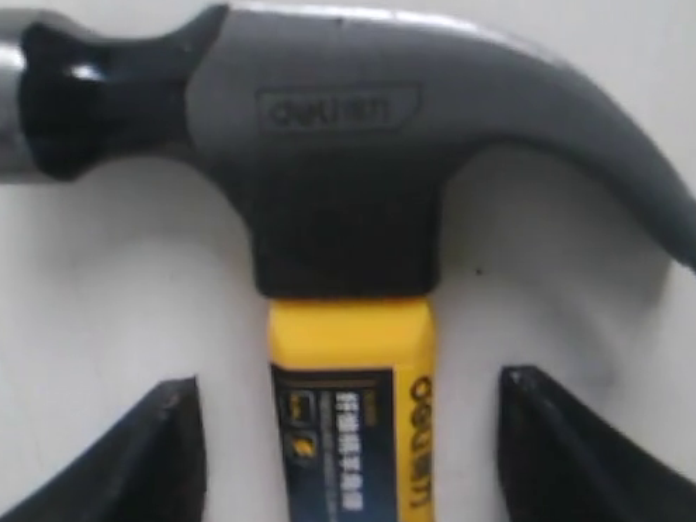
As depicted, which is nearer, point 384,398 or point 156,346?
point 384,398

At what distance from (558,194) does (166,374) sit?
7.2 cm

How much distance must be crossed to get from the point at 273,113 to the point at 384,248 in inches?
0.88

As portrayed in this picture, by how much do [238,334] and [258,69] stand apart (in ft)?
0.169

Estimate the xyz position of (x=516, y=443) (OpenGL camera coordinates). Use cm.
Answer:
(2.7, -2.9, -11.3)

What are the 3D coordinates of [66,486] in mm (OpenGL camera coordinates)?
(-33, -27, -83)

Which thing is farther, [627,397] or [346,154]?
[627,397]

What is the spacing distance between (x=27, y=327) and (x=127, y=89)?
5.3 cm

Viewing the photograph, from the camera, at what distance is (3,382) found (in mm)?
120

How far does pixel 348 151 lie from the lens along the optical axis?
8.2 centimetres

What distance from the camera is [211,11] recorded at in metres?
0.081

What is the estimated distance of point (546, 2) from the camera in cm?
9.8

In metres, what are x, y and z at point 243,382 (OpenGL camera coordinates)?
(-0.018, -0.021, -0.120)

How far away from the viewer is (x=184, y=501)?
0.365 ft

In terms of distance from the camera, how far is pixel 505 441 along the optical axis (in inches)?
4.67

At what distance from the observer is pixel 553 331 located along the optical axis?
117mm

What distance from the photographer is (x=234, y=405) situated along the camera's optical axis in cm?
12.2

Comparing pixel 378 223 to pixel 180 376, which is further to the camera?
pixel 180 376

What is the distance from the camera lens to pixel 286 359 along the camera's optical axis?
9.6 cm

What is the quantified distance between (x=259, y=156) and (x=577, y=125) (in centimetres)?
3.8

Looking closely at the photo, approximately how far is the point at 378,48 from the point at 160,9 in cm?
3.9
